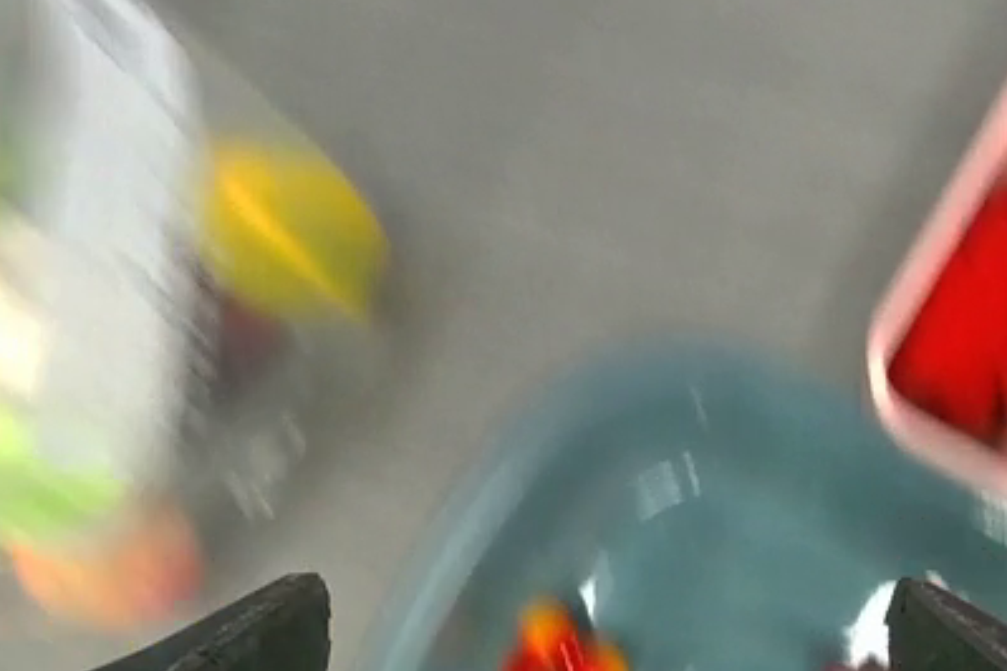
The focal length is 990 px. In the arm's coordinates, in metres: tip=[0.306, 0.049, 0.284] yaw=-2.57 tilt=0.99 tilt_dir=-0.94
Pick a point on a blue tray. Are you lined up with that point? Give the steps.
Blue tray: pixel (733, 518)
Where the gripper would land if lowered straight down: (663, 592)
Gap right in the picture ≈ 0.029 m
Gap up in the picture ≈ 0.030 m
Picture right, in the arm's axes = (cos(yaw), sin(yaw)) = (cos(-2.57), sin(-2.57)) = (-0.841, -0.541)
Picture up, in the arm's axes = (-sin(yaw), cos(yaw)) = (0.541, -0.841)
Move = gap right × picture right + gap up × picture up = 0.029 × (-0.841, -0.541) + 0.030 × (0.541, -0.841) = (-0.008, -0.041) m
Target = tip + move = (0.306, 0.049) + (-0.008, -0.041) = (0.298, 0.008) m
Distance to move = √((-0.008)² + (-0.041)²) = 0.042 m
Lined up (within 0.02 m)? 0.042 ≥ 0.02, so no
